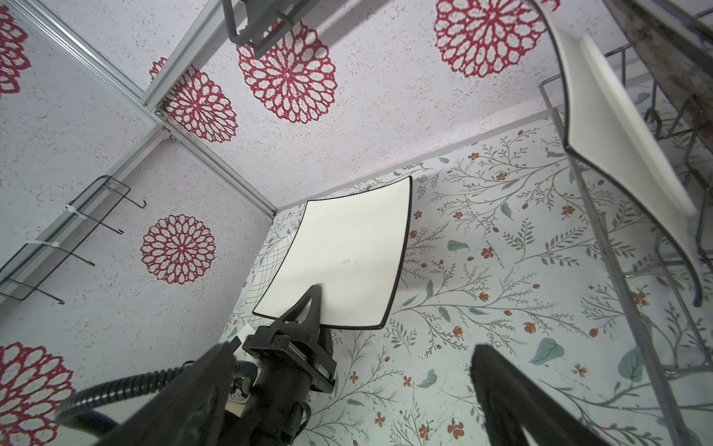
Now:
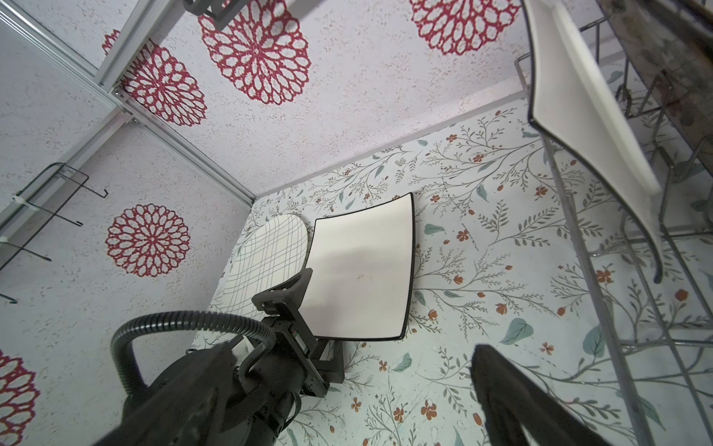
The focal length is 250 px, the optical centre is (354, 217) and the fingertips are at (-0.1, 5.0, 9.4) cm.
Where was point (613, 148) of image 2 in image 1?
[644, 169]
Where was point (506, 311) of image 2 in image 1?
[535, 330]
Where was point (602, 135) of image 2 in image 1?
[635, 159]
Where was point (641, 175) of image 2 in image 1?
[675, 197]
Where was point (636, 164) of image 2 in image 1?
[669, 185]
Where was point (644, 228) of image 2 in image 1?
[681, 250]
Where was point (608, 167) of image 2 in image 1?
[640, 187]
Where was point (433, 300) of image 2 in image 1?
[458, 317]
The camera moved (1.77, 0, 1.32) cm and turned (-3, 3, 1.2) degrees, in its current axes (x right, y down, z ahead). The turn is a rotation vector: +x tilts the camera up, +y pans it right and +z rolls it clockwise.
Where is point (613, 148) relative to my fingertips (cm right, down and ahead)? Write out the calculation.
Same point in image 1: (644, 169)
Lens distortion: small
Without the rotation = (644, 169) rotated by (3, -3, -1.2) degrees = (617, 153)
Disparity in y = 153 − 148 = 5 px, too small to triangulate
Depth ≈ 14.5 cm
Right of the camera ≈ 15.1 cm
Down from the camera ≈ -3.8 cm
From the fingertips = (right, down, depth) − fingertips = (15.1, -3.8, 14.5) − (-0.1, 5.0, 9.4) = (15.2, -8.8, 5.1) cm
Between the fingers? no
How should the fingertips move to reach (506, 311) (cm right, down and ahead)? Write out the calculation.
Same point in image 1: (535, 330)
Lens distortion: small
Without the rotation = (535, 330) rotated by (3, -3, -1.2) degrees = (514, 308)
Disparity in x = 514 − 506 = 8 px, too small to triangulate
Depth ≈ 27.4 cm
Right of the camera ≈ 16.8 cm
Down from the camera ≈ 9.7 cm
From the fingertips = (right, down, depth) − fingertips = (16.8, 9.7, 27.4) − (-0.1, 5.0, 9.4) = (16.9, 4.7, 18.0) cm
Between the fingers? no
